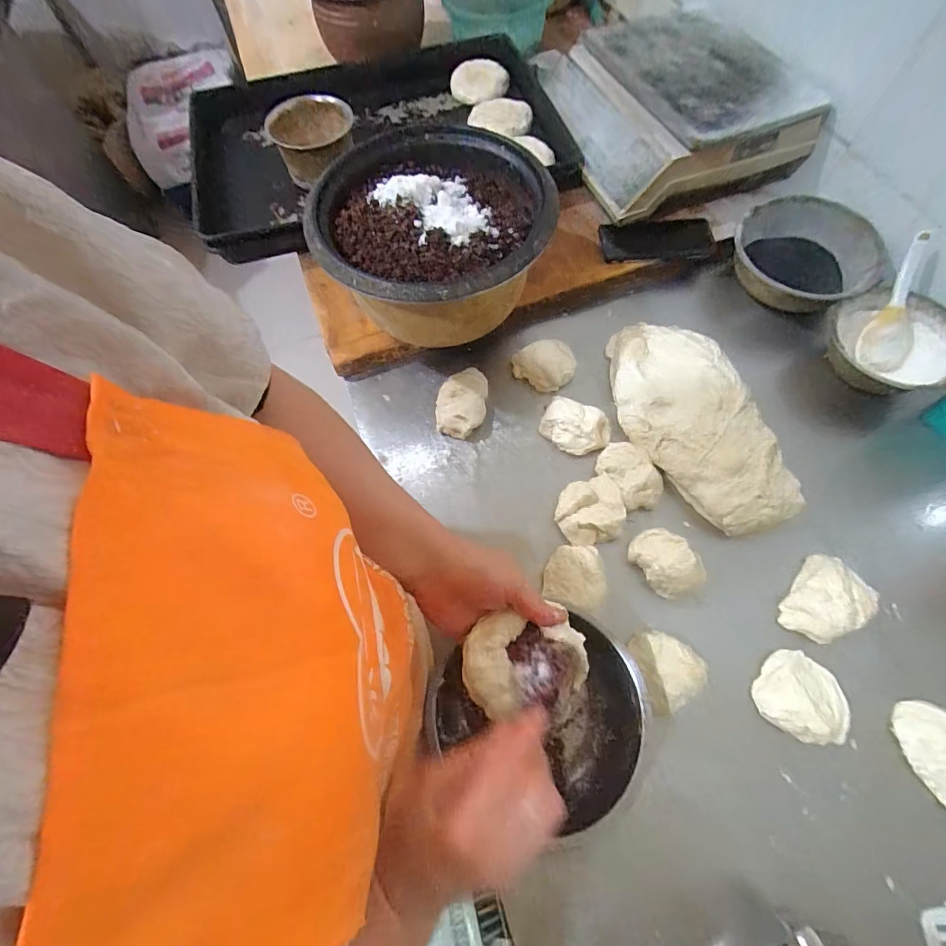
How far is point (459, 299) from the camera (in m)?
0.529
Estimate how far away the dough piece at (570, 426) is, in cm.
57.3
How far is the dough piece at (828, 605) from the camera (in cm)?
48.4
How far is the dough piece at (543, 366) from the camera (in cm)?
61.4
